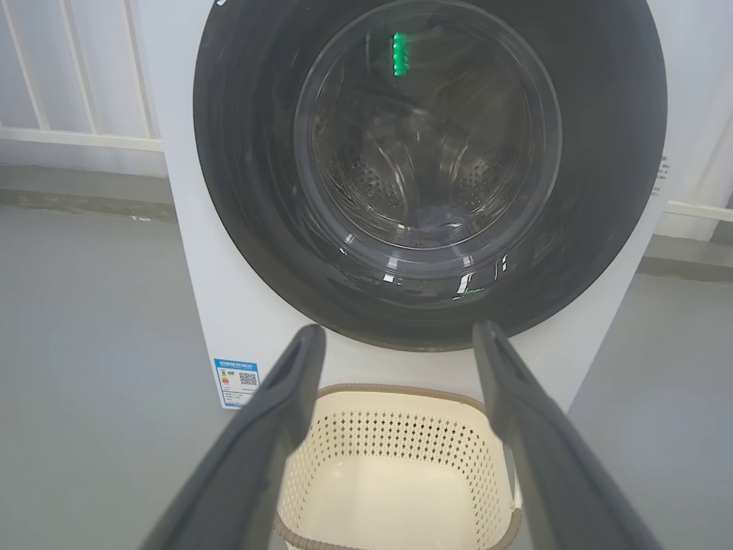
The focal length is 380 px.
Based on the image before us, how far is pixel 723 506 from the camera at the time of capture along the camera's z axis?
499 millimetres

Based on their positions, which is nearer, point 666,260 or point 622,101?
point 622,101

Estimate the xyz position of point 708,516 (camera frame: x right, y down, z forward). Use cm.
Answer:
(51.7, 37.0, 48.8)

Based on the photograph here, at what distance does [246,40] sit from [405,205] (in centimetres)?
23.9

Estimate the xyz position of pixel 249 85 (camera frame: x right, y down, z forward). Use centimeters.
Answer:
(-11.2, -18.3, 36.5)

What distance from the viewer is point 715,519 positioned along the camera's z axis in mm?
482

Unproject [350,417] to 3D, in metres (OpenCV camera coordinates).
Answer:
(-0.021, 0.211, 0.556)

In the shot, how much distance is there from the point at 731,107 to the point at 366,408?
1487 mm

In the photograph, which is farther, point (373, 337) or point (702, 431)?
point (702, 431)

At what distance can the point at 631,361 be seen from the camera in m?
0.802

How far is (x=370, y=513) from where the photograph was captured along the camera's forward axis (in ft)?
1.706

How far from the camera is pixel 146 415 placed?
2.133 ft

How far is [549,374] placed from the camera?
533mm

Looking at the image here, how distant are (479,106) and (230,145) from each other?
265 mm

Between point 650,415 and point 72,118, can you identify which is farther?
point 72,118

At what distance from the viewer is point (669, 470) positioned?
55.7cm

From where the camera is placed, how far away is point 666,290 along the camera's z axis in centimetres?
112.0

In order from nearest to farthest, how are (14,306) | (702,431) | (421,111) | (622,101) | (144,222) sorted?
(622,101), (421,111), (702,431), (14,306), (144,222)

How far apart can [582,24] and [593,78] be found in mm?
49

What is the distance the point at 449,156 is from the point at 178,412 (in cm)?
59.9

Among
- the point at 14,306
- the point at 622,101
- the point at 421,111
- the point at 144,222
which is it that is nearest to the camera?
the point at 622,101

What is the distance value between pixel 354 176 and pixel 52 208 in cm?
115.0

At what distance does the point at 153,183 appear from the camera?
1.213 meters
